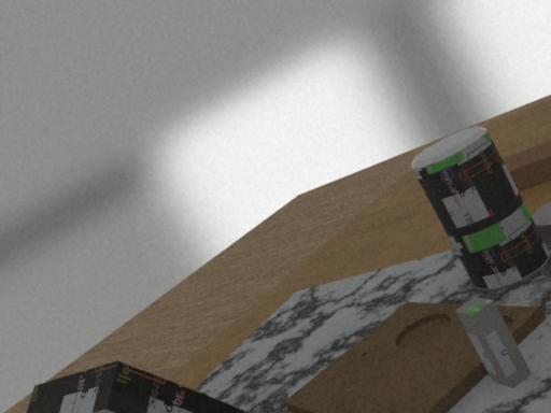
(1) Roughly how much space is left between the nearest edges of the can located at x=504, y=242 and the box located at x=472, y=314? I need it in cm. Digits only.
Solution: 12
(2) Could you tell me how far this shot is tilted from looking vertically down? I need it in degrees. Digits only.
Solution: 83
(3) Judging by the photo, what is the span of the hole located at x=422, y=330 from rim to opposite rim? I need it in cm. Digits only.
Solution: 5
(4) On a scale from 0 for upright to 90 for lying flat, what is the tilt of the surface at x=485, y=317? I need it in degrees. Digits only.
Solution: 0
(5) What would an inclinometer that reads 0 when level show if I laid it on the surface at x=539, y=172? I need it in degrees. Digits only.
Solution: 90
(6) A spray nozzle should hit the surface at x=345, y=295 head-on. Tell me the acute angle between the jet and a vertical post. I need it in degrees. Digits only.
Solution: 0
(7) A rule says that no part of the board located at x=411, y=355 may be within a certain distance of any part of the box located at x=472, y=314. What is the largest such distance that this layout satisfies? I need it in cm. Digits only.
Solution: 1
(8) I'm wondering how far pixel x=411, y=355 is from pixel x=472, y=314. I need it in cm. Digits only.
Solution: 11
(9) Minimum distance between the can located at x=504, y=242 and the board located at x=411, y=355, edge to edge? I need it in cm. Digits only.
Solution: 3
